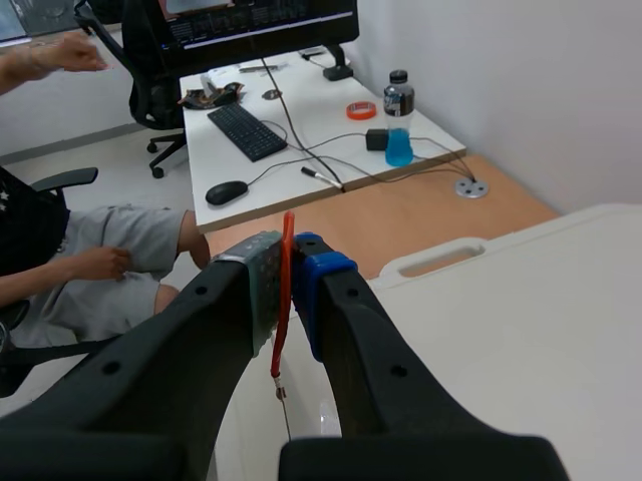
Q1. At what distance from the camera does point [371, 353] appear? Round it. Spell it out.
A1. three inches

Q2. Work out how far point [243, 79] is from the camera's viewpoint. Round it. Spell it out.
A2. sixty-two inches

Q3. I want to know how far point [454, 31] is from the camera. Round it. Spell it out.
A3. thirty-six inches

Q4. depth of point [604, 395]
Round it. Spell it out.
A4. twelve inches

Q5. Find the distance between point [501, 129] and the camera. Round it. Spell it out.
A5. thirty-four inches

Q6. Which one's further back, point [51, 127] or point [573, 302]?
A6. point [51, 127]

